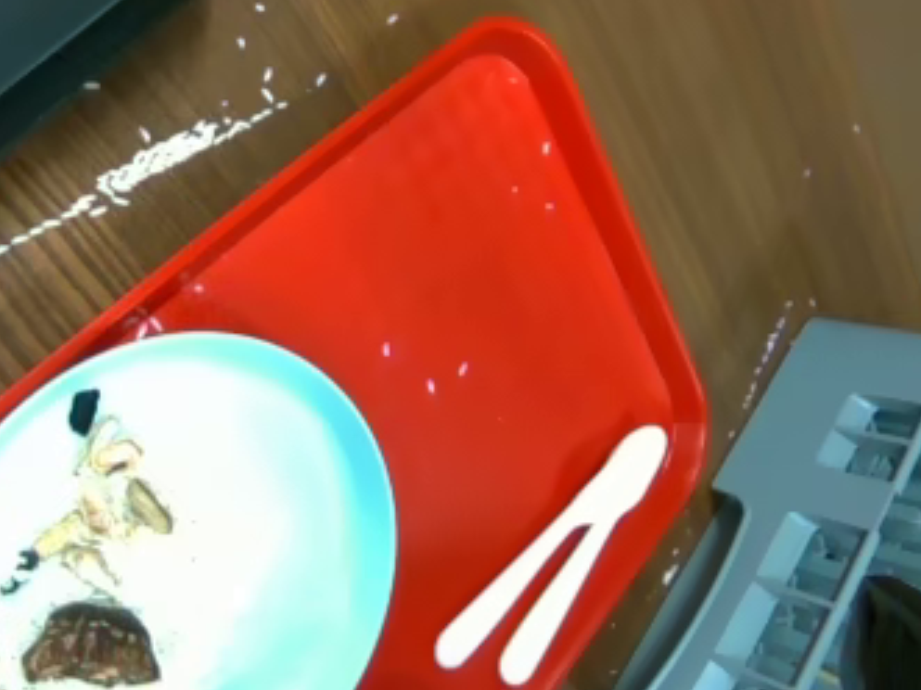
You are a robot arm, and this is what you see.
Is the gripper to the left of the white spoon @ (613, 491) in the image? Yes or no? yes
how far ahead along the gripper direction is the white spoon @ (613, 491)
Round it. 32cm
Need depth of the large light blue plate @ (249, 427) from the camera. Round it. 35cm
How far is the large light blue plate @ (249, 427) laterally from where the fingertips are? Round it. left 6cm
